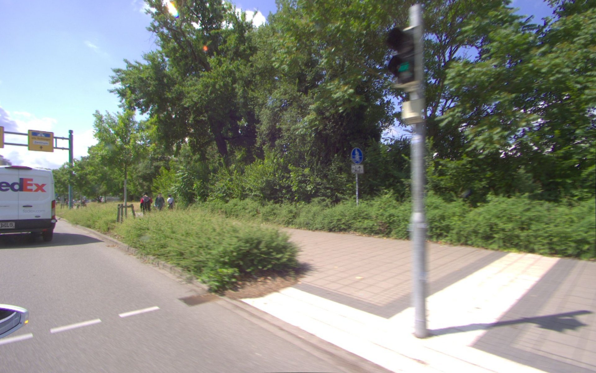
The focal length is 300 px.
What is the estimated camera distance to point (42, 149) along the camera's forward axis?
2730cm

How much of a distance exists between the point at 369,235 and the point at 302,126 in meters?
4.64

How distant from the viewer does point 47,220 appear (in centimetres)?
1022

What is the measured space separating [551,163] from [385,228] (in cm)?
464

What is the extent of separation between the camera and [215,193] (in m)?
20.1

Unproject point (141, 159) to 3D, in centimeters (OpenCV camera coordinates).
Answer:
(-731, -145, 1416)

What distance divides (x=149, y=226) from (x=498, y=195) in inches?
389

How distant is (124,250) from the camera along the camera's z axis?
893 centimetres

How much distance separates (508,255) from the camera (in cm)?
689

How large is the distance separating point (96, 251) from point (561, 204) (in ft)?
41.4

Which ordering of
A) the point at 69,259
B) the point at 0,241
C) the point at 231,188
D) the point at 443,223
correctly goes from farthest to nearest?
the point at 231,188 → the point at 0,241 → the point at 443,223 → the point at 69,259

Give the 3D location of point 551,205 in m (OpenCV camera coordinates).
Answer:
(6.19, 0.31, 7.47)

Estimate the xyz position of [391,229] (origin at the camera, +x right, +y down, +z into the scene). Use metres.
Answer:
(3.03, 1.17, 9.90)

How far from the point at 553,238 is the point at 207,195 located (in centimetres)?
1945

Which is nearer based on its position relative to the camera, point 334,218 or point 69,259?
point 69,259

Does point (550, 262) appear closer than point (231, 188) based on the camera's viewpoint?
Yes

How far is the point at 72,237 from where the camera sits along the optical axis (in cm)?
1190

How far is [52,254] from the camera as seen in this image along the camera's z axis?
8.11 meters

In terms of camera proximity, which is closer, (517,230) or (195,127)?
(517,230)

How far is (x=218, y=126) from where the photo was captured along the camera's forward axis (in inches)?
952

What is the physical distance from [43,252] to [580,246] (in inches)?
523

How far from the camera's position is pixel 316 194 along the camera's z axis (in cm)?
1517

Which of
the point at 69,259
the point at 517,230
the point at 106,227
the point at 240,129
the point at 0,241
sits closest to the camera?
the point at 517,230
